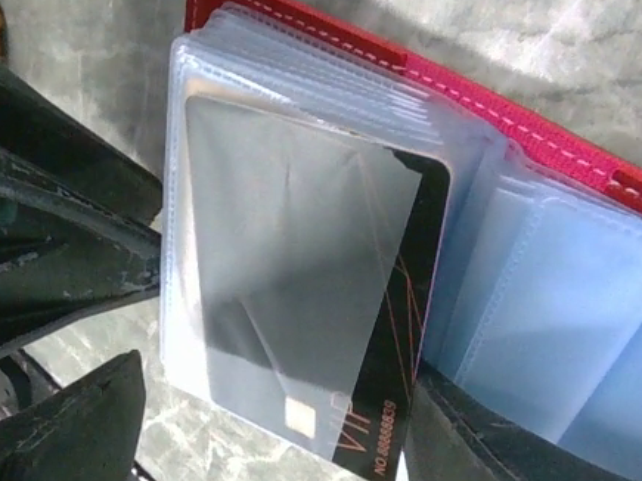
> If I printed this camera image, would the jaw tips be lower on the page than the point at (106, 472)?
No
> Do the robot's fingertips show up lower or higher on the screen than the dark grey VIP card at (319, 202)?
Lower
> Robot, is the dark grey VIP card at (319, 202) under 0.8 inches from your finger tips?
No
